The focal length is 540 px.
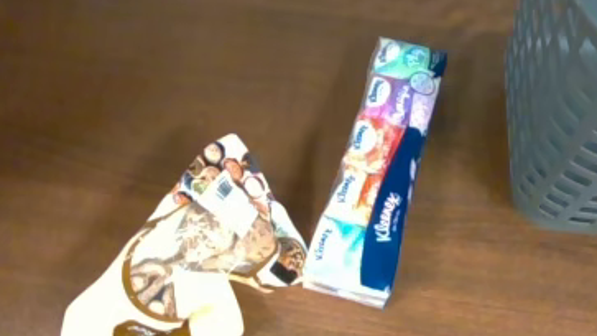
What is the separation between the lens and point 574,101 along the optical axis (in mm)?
330

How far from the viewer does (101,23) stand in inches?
25.79

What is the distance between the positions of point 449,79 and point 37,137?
17.63 inches

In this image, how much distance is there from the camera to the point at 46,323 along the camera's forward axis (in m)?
0.478

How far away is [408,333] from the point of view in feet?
1.491

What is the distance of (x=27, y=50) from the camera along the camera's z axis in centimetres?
63.9

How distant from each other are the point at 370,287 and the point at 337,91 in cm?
24.3

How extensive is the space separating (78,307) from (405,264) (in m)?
0.276

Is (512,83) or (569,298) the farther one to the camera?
(512,83)

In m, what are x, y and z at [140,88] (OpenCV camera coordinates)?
(-0.173, -0.088, 0.603)

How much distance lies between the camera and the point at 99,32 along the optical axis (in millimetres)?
647

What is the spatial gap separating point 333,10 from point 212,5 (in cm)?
14.6

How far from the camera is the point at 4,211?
535mm

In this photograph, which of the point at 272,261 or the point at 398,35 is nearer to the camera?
the point at 272,261

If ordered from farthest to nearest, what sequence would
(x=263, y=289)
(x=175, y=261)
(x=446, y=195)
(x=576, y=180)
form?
(x=446, y=195)
(x=263, y=289)
(x=175, y=261)
(x=576, y=180)

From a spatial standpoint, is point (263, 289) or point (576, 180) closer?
point (576, 180)

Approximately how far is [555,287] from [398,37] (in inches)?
12.75

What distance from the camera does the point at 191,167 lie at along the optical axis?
45.6 centimetres

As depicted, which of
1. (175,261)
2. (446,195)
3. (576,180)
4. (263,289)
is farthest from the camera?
(446,195)

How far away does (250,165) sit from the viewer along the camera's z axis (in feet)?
1.540

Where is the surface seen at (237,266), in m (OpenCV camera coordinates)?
(-0.051, 0.084, 0.459)

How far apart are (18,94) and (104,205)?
183 millimetres

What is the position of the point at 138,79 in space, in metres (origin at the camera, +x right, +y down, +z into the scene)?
(-0.177, -0.098, 0.609)
